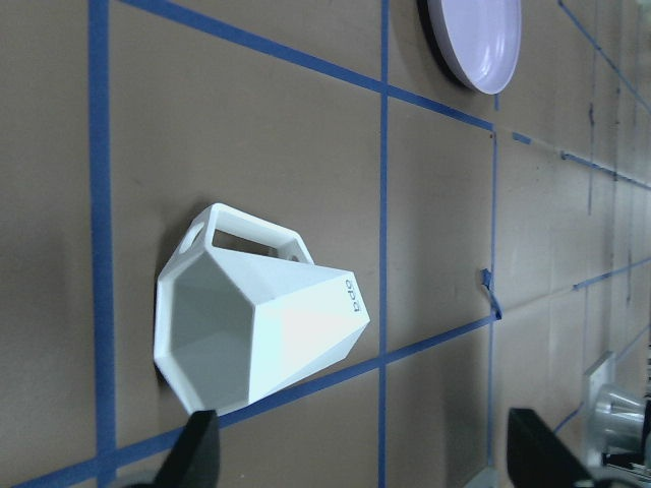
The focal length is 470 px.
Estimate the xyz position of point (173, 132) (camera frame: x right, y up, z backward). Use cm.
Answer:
(-8.6, 6.1, -25.8)

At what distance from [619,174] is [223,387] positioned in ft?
4.111

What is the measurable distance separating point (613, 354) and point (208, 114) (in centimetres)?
121.7

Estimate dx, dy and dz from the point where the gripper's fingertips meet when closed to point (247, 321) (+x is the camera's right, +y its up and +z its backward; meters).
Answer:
(-0.048, 0.024, -0.047)

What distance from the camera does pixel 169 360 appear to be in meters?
0.252

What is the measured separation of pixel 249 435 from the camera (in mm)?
306

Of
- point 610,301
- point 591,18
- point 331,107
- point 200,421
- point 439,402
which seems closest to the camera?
point 200,421

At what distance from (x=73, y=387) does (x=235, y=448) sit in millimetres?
115

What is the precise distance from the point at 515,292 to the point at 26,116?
60.8cm

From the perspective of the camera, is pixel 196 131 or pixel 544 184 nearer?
pixel 196 131

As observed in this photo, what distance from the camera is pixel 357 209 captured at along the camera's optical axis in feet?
1.258

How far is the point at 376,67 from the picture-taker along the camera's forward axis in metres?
0.396

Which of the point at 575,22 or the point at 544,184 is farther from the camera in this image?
the point at 575,22

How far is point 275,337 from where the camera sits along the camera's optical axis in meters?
0.215

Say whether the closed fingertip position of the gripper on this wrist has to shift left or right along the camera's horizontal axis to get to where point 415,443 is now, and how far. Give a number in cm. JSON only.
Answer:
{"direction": "right", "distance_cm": 7.3}

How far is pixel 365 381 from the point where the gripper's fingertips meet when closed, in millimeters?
247

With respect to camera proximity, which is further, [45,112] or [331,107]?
[331,107]

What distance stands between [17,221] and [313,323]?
0.143 m

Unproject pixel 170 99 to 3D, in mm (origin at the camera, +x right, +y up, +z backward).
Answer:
(-87, 79, -256)

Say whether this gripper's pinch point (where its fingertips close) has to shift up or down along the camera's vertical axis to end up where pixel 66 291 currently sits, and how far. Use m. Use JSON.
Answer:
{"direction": "up", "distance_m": 0.036}

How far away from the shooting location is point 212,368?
0.745 feet

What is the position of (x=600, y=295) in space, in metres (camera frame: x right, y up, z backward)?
(0.609, -0.117, -1.056)

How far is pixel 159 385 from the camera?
25.6 centimetres

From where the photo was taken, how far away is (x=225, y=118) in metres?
0.283

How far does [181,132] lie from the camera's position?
0.262 metres

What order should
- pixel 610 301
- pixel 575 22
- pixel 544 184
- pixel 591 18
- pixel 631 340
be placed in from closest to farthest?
1. pixel 544 184
2. pixel 575 22
3. pixel 591 18
4. pixel 610 301
5. pixel 631 340

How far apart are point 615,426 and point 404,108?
0.907 meters
